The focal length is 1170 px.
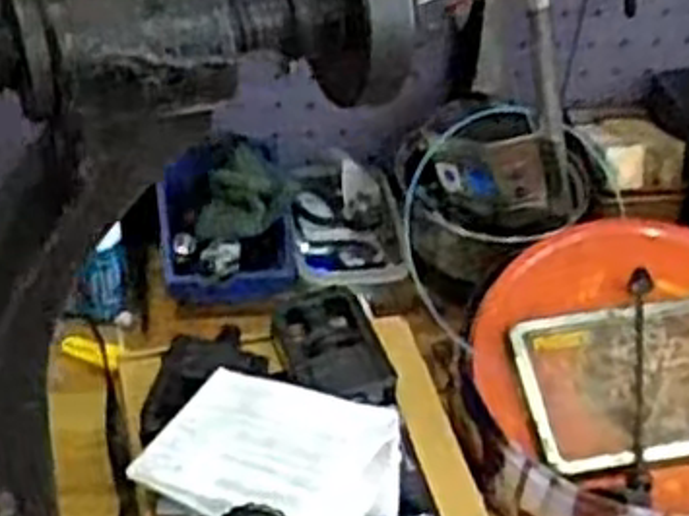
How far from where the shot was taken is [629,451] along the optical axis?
81.2 centimetres

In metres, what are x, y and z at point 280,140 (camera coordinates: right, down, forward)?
(-0.054, -0.100, 1.008)

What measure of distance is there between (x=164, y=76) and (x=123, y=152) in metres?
0.029

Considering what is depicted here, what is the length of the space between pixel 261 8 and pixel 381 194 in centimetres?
67.8

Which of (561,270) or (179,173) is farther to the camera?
(179,173)

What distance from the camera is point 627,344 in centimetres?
85.8

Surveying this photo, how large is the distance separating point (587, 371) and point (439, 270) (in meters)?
0.182

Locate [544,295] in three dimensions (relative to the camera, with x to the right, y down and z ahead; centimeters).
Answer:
(14.7, 2.8, 85.8)

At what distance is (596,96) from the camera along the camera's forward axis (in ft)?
3.432

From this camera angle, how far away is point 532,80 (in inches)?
37.44

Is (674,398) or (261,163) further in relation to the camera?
(261,163)

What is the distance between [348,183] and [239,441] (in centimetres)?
34.7

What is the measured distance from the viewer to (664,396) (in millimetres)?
837

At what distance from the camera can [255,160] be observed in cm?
101.1

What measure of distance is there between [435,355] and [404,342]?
0.106 meters

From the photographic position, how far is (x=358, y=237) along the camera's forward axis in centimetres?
102.8

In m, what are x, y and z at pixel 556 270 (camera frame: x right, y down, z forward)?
(0.156, 0.009, 0.862)

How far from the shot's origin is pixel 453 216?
98.8cm

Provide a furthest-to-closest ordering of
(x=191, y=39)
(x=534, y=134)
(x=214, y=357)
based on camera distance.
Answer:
(x=534, y=134) → (x=214, y=357) → (x=191, y=39)

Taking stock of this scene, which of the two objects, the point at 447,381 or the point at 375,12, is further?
the point at 447,381

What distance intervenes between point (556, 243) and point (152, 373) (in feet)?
1.013

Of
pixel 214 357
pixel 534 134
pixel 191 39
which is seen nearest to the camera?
pixel 191 39

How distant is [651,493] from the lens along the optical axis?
2.597 ft
